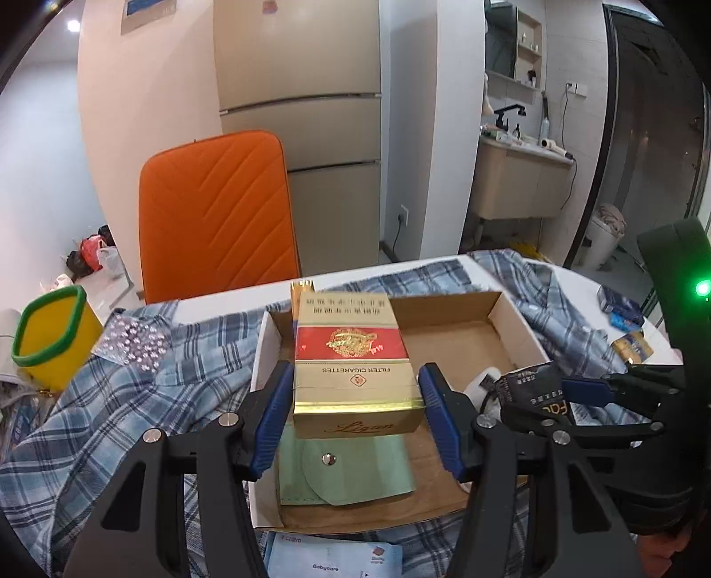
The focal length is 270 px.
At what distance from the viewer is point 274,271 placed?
482 millimetres

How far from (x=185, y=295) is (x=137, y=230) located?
1.14 meters

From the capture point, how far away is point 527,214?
1.29 m

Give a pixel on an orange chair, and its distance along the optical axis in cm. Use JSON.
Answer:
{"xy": [217, 214], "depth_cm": 44.7}

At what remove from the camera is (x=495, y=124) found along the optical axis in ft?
4.16

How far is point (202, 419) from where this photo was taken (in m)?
0.20

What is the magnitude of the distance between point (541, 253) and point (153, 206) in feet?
7.44

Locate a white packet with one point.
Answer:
(329,560)

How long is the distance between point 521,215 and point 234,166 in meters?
1.46

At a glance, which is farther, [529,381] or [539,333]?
[539,333]

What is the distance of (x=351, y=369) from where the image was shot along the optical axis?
117mm

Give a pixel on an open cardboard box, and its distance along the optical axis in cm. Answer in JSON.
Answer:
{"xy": [516, 321], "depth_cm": 23.2}

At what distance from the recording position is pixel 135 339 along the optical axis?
0.23 m

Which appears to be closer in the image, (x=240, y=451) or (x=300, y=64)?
(x=240, y=451)

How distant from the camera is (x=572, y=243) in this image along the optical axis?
1.42 m

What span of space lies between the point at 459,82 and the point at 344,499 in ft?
4.02

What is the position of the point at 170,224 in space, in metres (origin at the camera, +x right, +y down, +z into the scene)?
(-0.370, -0.146, 0.445)

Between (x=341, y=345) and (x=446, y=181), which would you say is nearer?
(x=341, y=345)

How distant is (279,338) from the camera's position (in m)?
0.25

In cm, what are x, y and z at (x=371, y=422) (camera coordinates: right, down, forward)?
(0.7, 5.2, 10.4)
